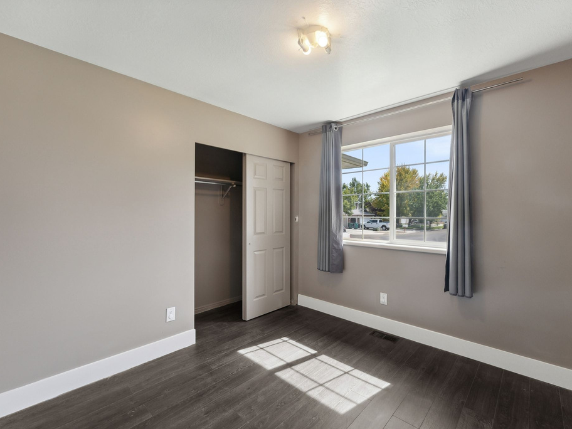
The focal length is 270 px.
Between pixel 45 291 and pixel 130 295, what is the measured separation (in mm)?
564

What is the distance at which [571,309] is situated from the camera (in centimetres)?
202

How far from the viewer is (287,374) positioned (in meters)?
2.25

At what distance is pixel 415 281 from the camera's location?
2.82 m

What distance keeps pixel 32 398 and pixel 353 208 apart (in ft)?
10.9

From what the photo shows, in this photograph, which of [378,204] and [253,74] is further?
[378,204]

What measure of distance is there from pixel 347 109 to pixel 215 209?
214 cm

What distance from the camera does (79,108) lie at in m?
2.11

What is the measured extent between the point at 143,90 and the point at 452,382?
11.6 feet

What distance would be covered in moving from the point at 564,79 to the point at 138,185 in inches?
138

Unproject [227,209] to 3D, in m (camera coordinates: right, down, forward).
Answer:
(-0.84, -0.07, 3.98)

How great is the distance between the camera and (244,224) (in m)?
3.35

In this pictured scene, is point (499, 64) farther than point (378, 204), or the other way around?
point (378, 204)

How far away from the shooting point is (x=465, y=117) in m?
2.40

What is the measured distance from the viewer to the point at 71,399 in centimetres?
195

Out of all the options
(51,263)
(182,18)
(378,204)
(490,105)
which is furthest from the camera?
(378,204)

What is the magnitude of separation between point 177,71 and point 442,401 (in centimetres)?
321

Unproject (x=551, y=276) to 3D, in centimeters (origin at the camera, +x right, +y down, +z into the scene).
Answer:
(205, 48, 210)

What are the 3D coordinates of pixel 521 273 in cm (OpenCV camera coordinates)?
(193, 48, 222)

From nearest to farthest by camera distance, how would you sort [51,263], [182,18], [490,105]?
[182,18], [51,263], [490,105]

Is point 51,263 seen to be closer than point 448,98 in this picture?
Yes

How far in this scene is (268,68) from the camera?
7.22 ft

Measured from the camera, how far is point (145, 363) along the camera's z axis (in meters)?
2.42
